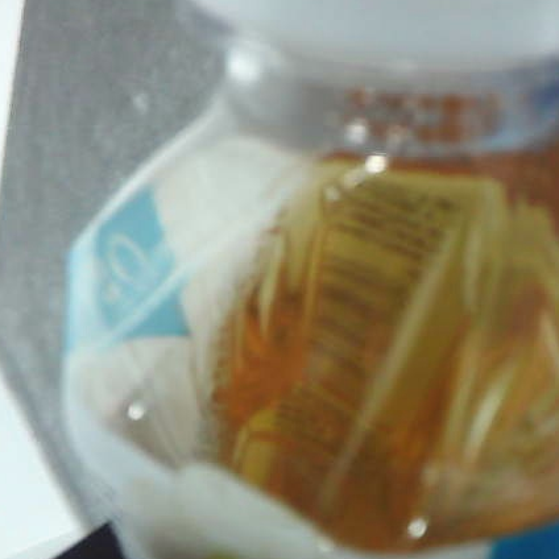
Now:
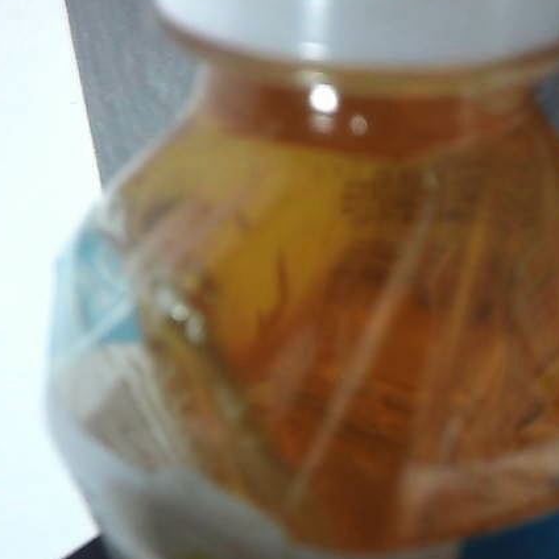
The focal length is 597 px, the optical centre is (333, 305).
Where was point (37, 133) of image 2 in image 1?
out of view
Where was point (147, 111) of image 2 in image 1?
[76, 161]
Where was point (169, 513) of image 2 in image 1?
on the gripper
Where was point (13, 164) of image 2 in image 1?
out of view
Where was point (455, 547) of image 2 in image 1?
on the gripper
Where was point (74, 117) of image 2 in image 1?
out of view
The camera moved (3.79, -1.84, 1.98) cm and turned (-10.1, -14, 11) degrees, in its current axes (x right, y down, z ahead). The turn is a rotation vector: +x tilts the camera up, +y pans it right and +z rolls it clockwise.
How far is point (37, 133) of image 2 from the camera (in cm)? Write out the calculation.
Match in image 1: out of view, so can't triangulate
Depth by eye ≈ 58.1 cm
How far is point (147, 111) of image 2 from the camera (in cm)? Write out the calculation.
Match in image 1: (76, 161)
Lens distortion: small
Corrected for the turn = (76, 161) rotated by (10.1, 14, -11) degrees = (195, 98)
Disparity in x = 195 - 147 = 48 px
Pixels from centre = 195 - 333 = -138 px
Depth = (focal length × move right - pixels from centre × move ahead) / disparity = (597 × 3.79 - (-138) × 1.98) / 48 = (2262.63 - (-273.24)) / 48 = 2535.87 / 48 = 52.8 cm
